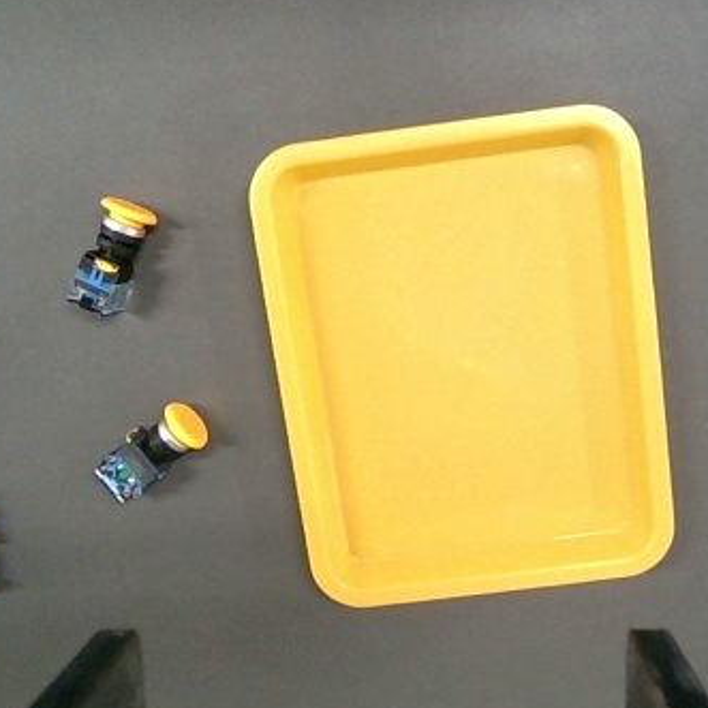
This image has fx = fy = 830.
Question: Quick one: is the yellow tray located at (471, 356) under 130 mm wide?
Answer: Nope

